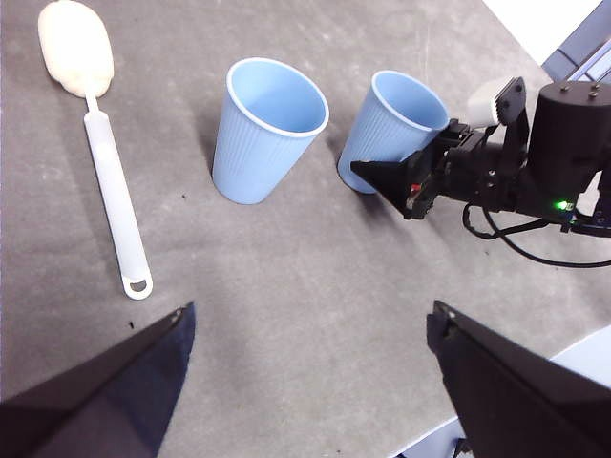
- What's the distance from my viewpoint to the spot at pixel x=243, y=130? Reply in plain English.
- The range from the camera to the spot at pixel x=243, y=130 is 319 millimeters.
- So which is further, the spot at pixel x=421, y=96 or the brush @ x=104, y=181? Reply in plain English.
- Comparing how far the spot at pixel x=421, y=96 and the brush @ x=104, y=181 are from the camera, the farther is the spot at pixel x=421, y=96.
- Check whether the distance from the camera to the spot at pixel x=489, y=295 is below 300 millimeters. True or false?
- false
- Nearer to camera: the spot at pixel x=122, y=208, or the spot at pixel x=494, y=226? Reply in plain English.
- Out of the spot at pixel x=122, y=208 and the spot at pixel x=494, y=226, closest to the camera is the spot at pixel x=122, y=208.
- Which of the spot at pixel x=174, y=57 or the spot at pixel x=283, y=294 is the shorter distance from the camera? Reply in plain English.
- In the comparison between the spot at pixel x=174, y=57 and the spot at pixel x=283, y=294, the closer to the camera is the spot at pixel x=283, y=294.
